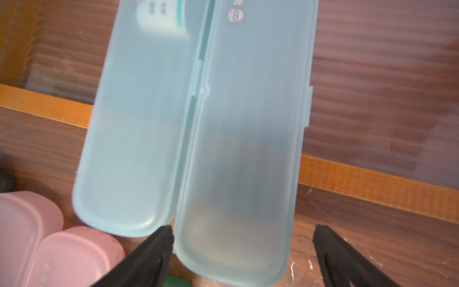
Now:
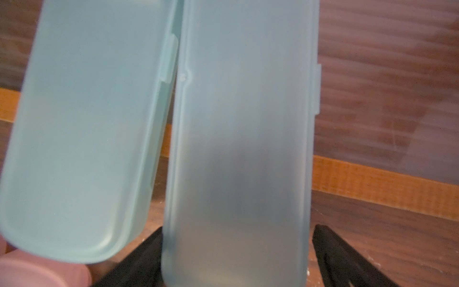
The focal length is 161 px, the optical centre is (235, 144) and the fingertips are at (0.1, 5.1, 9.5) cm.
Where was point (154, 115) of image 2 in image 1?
[185, 122]
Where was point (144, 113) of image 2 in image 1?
[178, 120]
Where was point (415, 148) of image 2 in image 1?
[413, 154]
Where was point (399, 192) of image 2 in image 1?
[393, 193]
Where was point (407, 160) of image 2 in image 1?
[406, 165]
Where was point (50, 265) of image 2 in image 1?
[96, 241]
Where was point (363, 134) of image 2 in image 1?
[366, 141]
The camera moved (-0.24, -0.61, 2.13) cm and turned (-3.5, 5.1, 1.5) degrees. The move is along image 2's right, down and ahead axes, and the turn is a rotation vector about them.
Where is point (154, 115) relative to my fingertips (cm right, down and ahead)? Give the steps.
In image 1: (185, 122)
Lens distortion: small
With the camera's turn undone = (185, 122) rotated by (3.5, -5.1, -1.5) degrees = (167, 113)
Shift in x = 167 - 154 = 13 px
Pixels from centre = 167 - 235 = -68 px
Depth = (focal length × move right - pixels from centre × move ahead) / shift = (161 × (-0.24) - (-68) × 2.13) / 13 = (-38.64 - (-144.84)) / 13 = 106.2 / 13 = 8.2 cm
Right of the camera ≈ -4.1 cm
Down from the camera ≈ -1.3 cm
Offset = (right, down, depth) - fingertips = (-4.1, -1.3, 8.2) - (0.1, 5.1, 9.5) = (-4.2, -6.4, -1.3) cm
Would the fingertips close on that exact spot? no
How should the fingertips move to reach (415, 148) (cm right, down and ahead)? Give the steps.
In image 1: (413, 154)
Lens distortion: small
With the camera's turn undone = (413, 154) rotated by (3.5, -5.1, -1.5) degrees = (384, 140)
Shift in x = 384 - 415 = -31 px
Pixels from centre = 384 - 235 = 149 px
Depth = (focal length × move right - pixels from centre × move ahead) / shift = (161 × (-0.24) - 149 × 2.13) / (-31) = (-38.64 - 317.37) / (-31) = -356.01 / (-31) = 11.5 cm
Right of the camera = (x - centre x) × depth / focal length = (415 - 235) × 11.5 / 161 = 12.9 cm
Down from the camera = (y - centre y) × depth / focal length = (148 - 144) × 11.5 / 161 = 0.3 cm
Offset = (right, down, depth) - fingertips = (12.9, 0.3, 11.5) - (0.1, 5.1, 9.5) = (12.8, -4.8, 2.0) cm
Would the fingertips close on that exact spot? no
